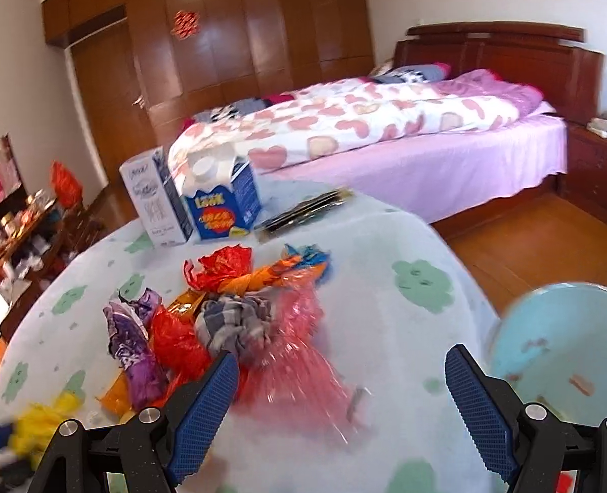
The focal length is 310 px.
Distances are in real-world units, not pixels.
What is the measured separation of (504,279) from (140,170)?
1.20 m

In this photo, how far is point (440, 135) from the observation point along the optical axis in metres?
1.11

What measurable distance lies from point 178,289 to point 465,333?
11.00 inches

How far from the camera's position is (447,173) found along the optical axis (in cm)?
109.0

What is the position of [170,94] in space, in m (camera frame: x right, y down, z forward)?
(-1.442, -1.623, 2.836)

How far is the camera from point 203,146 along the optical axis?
1.09 m

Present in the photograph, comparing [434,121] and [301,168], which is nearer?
[301,168]

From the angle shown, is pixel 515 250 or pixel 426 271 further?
pixel 515 250

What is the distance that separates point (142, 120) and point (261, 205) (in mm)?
3619

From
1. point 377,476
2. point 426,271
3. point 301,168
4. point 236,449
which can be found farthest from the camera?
point 301,168

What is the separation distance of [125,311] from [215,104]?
3.35 m

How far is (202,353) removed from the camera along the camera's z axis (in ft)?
0.65

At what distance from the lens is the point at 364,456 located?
0.14m

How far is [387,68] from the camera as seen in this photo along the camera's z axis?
276.1 cm

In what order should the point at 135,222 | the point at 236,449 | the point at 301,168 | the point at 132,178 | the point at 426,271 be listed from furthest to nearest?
the point at 301,168, the point at 135,222, the point at 132,178, the point at 426,271, the point at 236,449

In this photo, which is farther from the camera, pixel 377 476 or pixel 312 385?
pixel 312 385

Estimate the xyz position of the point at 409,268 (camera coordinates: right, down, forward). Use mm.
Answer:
(91, 19, 259)

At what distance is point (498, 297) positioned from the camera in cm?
96.0

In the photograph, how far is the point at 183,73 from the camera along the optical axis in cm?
276.8

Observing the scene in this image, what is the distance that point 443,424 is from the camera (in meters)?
0.14

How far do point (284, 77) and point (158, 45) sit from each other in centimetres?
146.7

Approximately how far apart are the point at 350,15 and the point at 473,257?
333.5 cm

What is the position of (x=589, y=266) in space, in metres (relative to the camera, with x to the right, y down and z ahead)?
(1.233, 0.059, 0.936)
